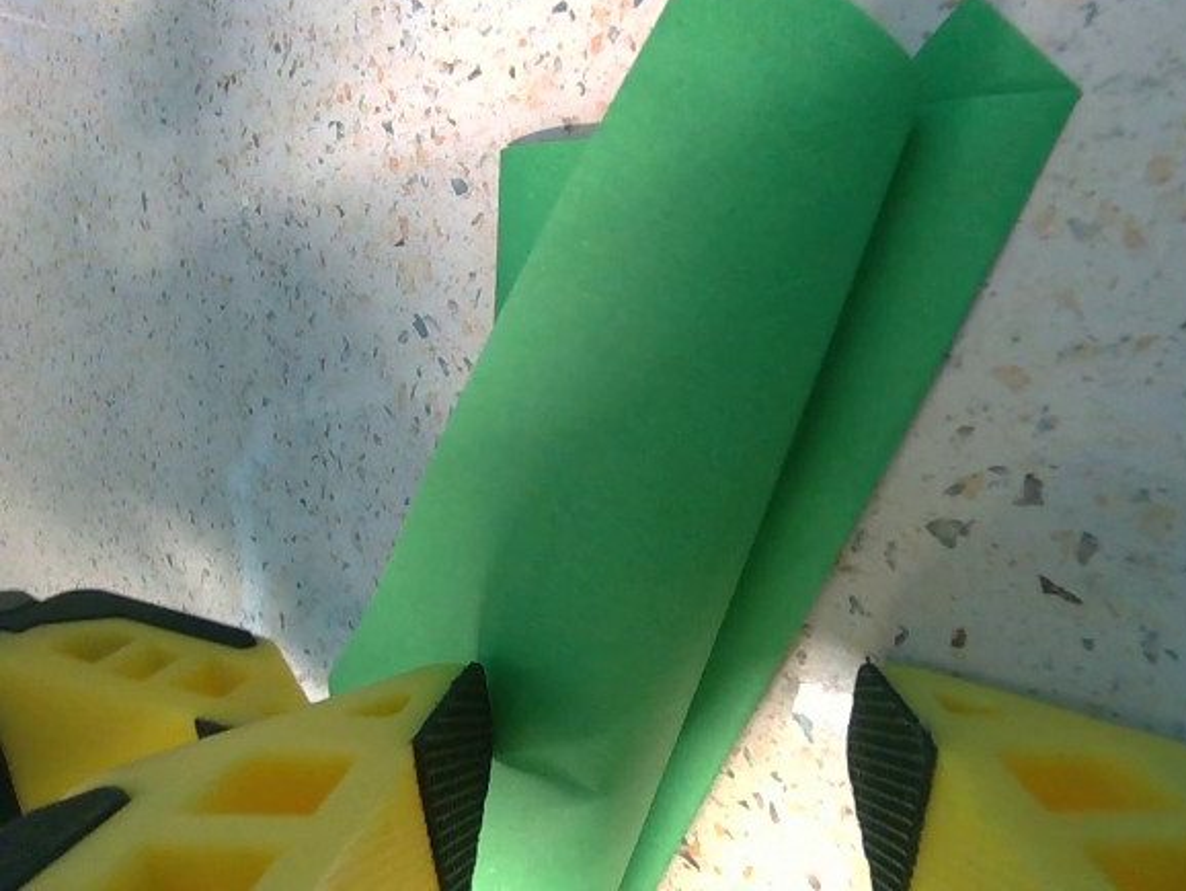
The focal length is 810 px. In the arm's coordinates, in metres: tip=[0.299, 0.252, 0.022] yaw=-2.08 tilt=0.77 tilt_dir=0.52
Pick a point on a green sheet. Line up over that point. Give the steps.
Green sheet: pixel (667, 444)
Going straight down, the gripper lands at: (678, 701)
Offset right in the picture ≈ 0.003 m
Offset up in the picture ≈ 0.030 m
Picture right, in the arm's axes = (cos(yaw), sin(yaw)) = (cos(-2.08), sin(-2.08)) = (-0.487, -0.873)
Picture up, in the arm's axes = (-sin(yaw), cos(yaw)) = (0.873, -0.487)
Move = offset right * picture right + offset up * picture up = 0.003 * (-0.487, -0.873) + 0.030 * (0.873, -0.487) = (0.025, -0.017) m
New position = tip + move = (0.299, 0.252) + (0.025, -0.017) = (0.324, 0.235) m
Distance to move = sqrt(0.025^2 + (-0.017)^2) = 0.030 m
Lined up before moving (within 0.02 m)? 0.030 >= 0.02, so no
